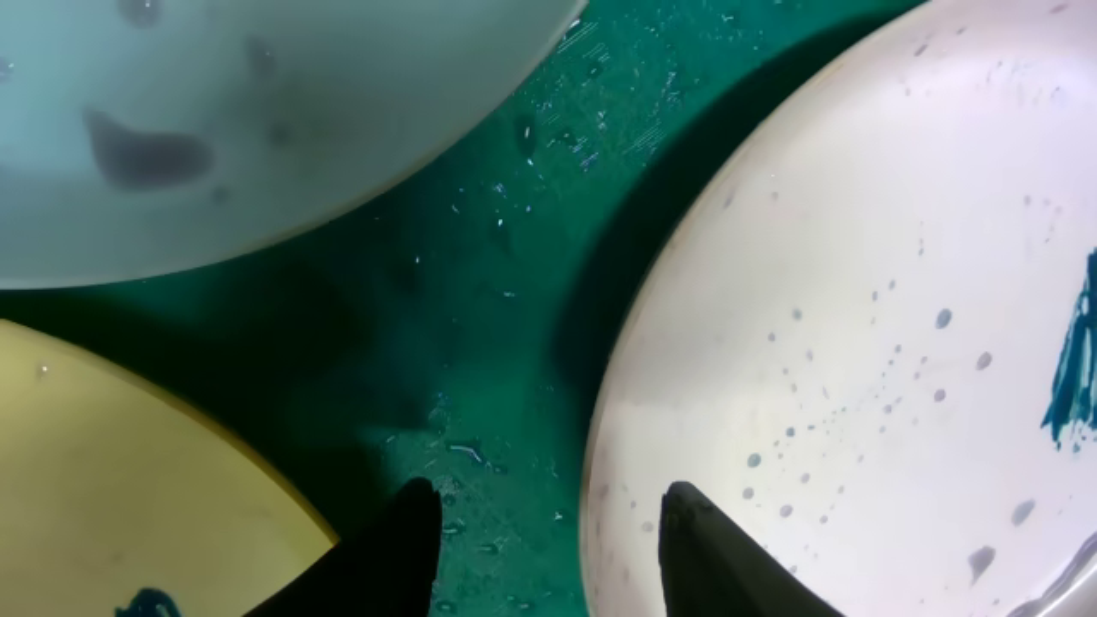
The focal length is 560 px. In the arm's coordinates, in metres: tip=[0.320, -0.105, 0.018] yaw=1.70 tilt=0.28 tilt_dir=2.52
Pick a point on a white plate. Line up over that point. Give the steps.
White plate: at (854, 316)
Going straight down, the gripper lands at: (526, 446)
Error right in the image ≈ 0.071 m
Error up in the image ≈ 0.026 m
Image right, in the arm's axes = (cos(yaw), sin(yaw)) = (cos(1.70), sin(1.70)) = (-0.129, 0.992)
Image up, in the arm's axes = (-sin(yaw), cos(yaw)) = (-0.992, -0.129)
Move = error right × image right + error up × image up = 0.071 × (-0.129, 0.992) + 0.026 × (-0.992, -0.129) = (-0.035, 0.067) m
Target = tip + move = (0.320, -0.105) + (-0.035, 0.067) = (0.285, -0.038) m
Distance to move = √((-0.035)² + 0.067²) = 0.076 m
Lined up before the move (within 0.02 m)? 0.076 ≥ 0.02, so no
